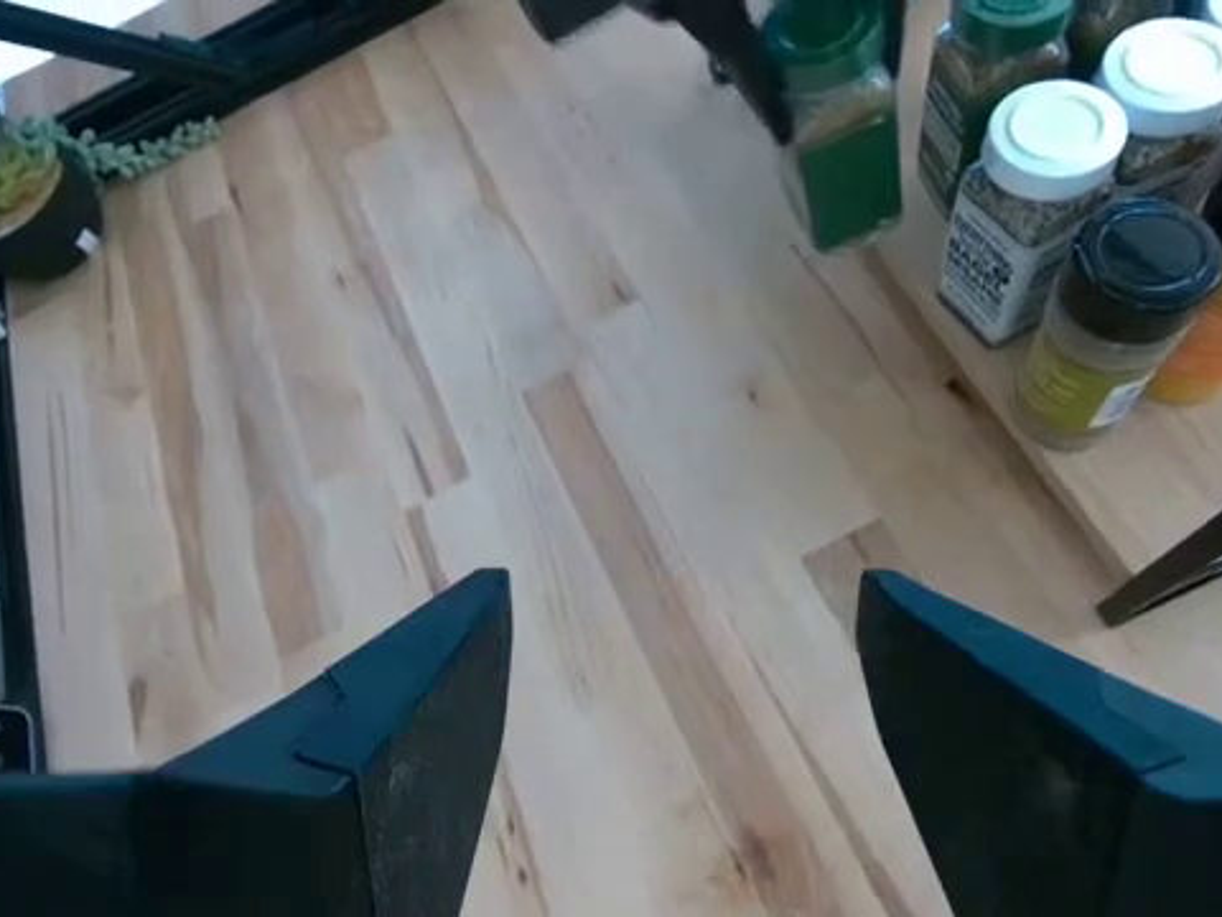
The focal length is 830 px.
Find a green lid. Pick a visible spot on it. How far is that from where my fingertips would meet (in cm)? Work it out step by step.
Where the fingertips would meet: pixel (691, 602), depth ≈ 10.9 cm
Green lid: pixel (826, 42), depth ≈ 29.3 cm
Forward = object depth - fingertip depth = 29.3 - 10.9 = 18.4 cm
Right of the fingertips ≈ 6.6 cm
Down from the fingertips ≈ -16.8 cm
Total distance = √(forward² + right² + down²) = √(18.4² + 6.6² + (-16.8)²) = 25.8 cm
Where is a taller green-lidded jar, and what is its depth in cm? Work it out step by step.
Position in the image: (859, 113)
Edge pixels: (794, 127), (895, 111)
Apparent size = √((895 - 794)² + (127 - 111)²) = 102 px
Actual size ≈ 4.1 cm
Depth = focal length · actual size / apparent size = 830 · 4.1 / 102 = 33.4 cm
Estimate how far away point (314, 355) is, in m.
0.518
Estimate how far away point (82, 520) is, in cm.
50.3
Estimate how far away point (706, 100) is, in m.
0.535
